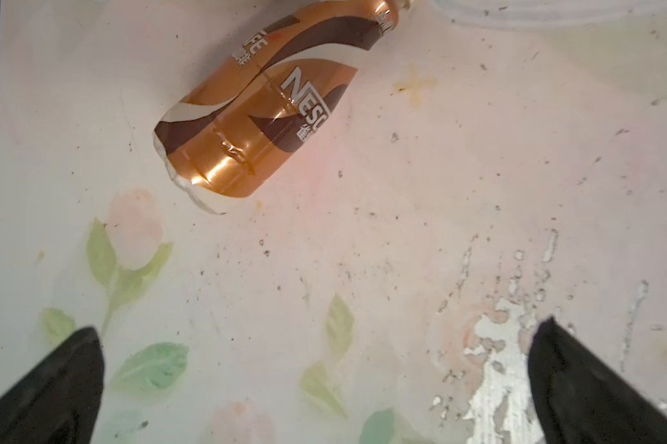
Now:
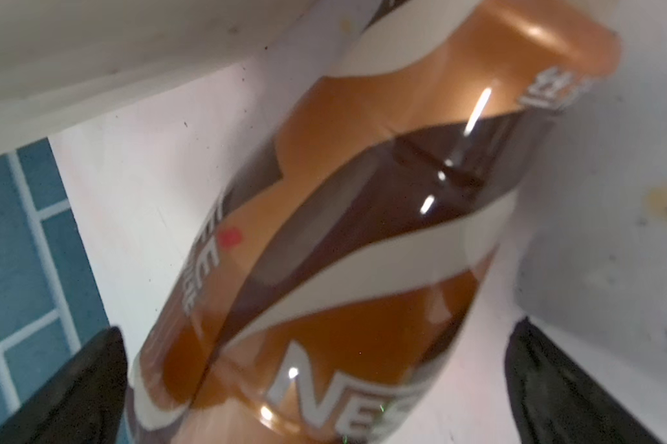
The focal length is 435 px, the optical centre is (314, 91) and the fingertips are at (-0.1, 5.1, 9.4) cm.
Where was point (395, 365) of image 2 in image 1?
[326, 87]
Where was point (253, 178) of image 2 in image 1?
[283, 23]
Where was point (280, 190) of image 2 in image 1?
[298, 25]
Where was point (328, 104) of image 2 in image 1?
[319, 6]
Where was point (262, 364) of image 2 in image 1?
[282, 75]
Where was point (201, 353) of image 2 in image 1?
[248, 75]
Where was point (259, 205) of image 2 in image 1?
[288, 29]
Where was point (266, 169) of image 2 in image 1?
[291, 20]
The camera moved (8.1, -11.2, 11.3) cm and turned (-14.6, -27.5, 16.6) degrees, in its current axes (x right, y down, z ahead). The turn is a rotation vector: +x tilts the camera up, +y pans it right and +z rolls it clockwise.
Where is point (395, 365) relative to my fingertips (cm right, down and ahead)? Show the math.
Match in image 1: (326, 87)
Lens distortion: small
Without the rotation = (326, 87) rotated by (14.6, 27.5, -16.6) degrees = (539, -75)
Shift in y = -75 - 365 = -440 px
Pixels from centre = -75 - 91 = -166 px
Depth = (focal length * move down - pixels from centre * move ahead) / shift = (435 * (-11.2) - (-166) * 11.3) / (-440) = (-4872 - (-1875.8)) / (-440) = -2996.2 / (-440) = 6.8 cm
Right of the camera: about 1.3 cm
Down from the camera: about 4.0 cm
Offset = (right, down, depth) - fingertips = (1.3, 4.0, 6.8) - (-0.1, 5.1, 9.4) = (1.4, -1.1, -2.6) cm
If I closed now, would that point be between the fingertips? no
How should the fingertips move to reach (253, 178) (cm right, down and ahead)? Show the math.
Match in image 1: (283, 23)
Lens distortion: small
Without the rotation = (283, 23) rotated by (14.6, 27.5, -16.6) degrees = (466, -128)
Shift in y = -128 - 178 = -306 px
Pixels from centre = -128 - 91 = -219 px
Depth = (focal length * move down - pixels from centre * move ahead) / shift = (435 * (-11.2) - (-219) * 11.3) / (-306) = (-4872 - (-2474.7)) / (-306) = -2397.3 / (-306) = 7.8 cm
Right of the camera = (x - centre x) * depth / focal length = (253 - 314) * 7.8 / 435 = -1.1 cm
Down from the camera = (y - centre y) * depth / focal length = (178 - 91) * 7.8 / 435 = 1.6 cm
Offset = (right, down, depth) - fingertips = (-1.1, 1.6, 7.8) - (-0.1, 5.1, 9.4) = (-1.0, -3.5, -1.6) cm
If I closed now, would that point be between the fingertips? no
